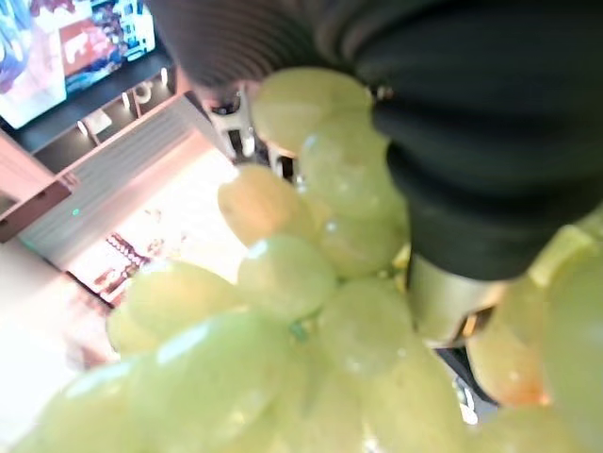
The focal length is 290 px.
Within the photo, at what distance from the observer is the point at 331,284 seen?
7.2cm

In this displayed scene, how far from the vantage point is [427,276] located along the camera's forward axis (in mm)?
67

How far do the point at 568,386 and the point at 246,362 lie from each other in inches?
2.64

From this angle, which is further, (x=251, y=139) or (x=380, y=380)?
(x=251, y=139)

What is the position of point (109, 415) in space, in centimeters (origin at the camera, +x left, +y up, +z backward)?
(4.1, -3.5, -6.1)

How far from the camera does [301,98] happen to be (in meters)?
0.07

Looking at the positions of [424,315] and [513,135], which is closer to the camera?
[513,135]

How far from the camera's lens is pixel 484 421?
0.234 feet

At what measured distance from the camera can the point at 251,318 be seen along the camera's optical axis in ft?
0.23

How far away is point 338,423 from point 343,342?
0.02 metres

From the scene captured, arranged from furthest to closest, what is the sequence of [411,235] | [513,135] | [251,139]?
1. [251,139]
2. [411,235]
3. [513,135]

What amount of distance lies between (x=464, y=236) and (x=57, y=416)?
0.09 m

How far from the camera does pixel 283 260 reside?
0.235ft

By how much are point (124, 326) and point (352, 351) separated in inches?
2.32

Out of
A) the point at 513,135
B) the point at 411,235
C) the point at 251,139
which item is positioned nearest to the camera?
the point at 513,135

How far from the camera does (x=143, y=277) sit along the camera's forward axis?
0.257 feet

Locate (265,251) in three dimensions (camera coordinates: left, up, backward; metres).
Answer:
(0.011, -0.001, -0.073)

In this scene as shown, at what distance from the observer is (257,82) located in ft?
0.25

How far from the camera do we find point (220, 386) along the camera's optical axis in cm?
6.0

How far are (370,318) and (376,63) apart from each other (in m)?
0.05

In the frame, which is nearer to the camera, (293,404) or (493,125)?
(493,125)

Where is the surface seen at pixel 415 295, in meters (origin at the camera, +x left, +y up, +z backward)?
(-0.026, -0.012, -0.071)
